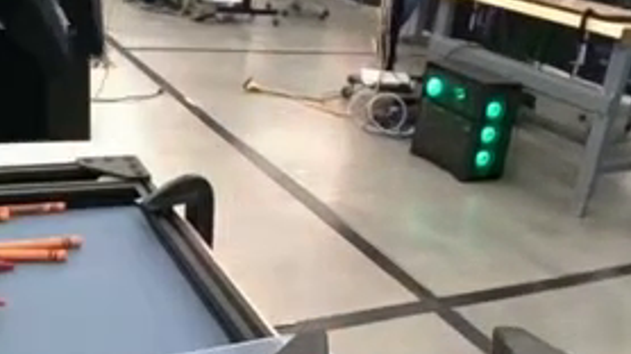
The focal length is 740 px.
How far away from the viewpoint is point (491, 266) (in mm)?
2629

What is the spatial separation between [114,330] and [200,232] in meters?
0.204

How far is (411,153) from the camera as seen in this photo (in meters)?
3.779

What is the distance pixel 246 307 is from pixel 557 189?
3.222 metres

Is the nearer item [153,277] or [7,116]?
[153,277]

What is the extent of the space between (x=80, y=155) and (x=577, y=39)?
10.464 feet

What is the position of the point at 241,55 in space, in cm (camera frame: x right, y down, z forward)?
(-51.1, -84.2, 527.2)

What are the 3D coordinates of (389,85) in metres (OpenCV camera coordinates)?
(0.394, -0.478, 3.919)

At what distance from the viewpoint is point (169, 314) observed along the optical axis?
528 mm

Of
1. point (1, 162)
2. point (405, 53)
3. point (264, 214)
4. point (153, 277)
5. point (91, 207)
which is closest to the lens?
point (153, 277)

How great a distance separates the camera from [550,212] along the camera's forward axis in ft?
10.512

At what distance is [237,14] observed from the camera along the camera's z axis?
6244mm

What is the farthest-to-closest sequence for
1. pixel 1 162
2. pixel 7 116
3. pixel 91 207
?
pixel 7 116, pixel 1 162, pixel 91 207

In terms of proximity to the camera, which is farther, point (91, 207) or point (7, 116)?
point (7, 116)

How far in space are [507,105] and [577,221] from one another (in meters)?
0.639

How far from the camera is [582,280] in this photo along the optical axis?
258.8cm

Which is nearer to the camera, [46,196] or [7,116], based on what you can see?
[46,196]

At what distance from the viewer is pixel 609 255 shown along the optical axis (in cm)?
283.7

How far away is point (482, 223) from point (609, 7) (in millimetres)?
1158

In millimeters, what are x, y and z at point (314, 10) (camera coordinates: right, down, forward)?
(0, -1391, 6333)

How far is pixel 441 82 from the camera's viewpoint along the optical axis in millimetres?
3576

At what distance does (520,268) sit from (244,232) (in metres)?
1.016

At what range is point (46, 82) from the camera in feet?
8.705
